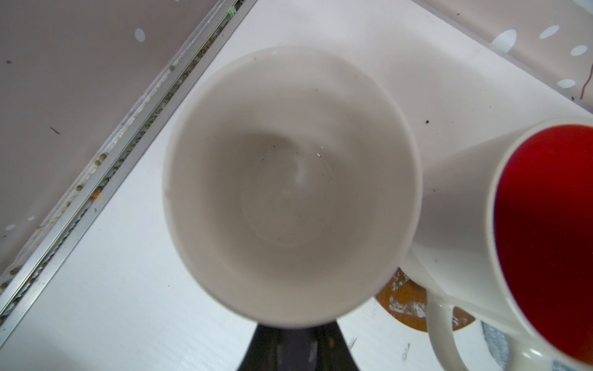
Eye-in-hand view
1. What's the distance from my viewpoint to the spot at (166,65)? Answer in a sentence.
In camera coordinates, the spot at (166,65) has a depth of 22.2 centimetres.
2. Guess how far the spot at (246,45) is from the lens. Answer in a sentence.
The z-distance from the camera to the spot at (246,45) is 17.9 centimetres.
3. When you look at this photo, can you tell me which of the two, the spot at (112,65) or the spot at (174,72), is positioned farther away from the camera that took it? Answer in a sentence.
In terms of distance to the camera, between the spot at (112,65) and the spot at (174,72) the larger belongs to the spot at (174,72).
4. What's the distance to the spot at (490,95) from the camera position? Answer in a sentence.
Looking through the camera, the spot at (490,95) is about 18.7 centimetres away.
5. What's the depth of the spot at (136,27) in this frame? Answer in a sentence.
Looking through the camera, the spot at (136,27) is about 17.7 centimetres away.
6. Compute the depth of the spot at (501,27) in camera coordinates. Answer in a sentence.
Looking through the camera, the spot at (501,27) is about 20.6 centimetres away.
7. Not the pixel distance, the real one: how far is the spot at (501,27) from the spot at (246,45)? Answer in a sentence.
A straight line from the spot at (501,27) to the spot at (246,45) would be 24.9 centimetres long.
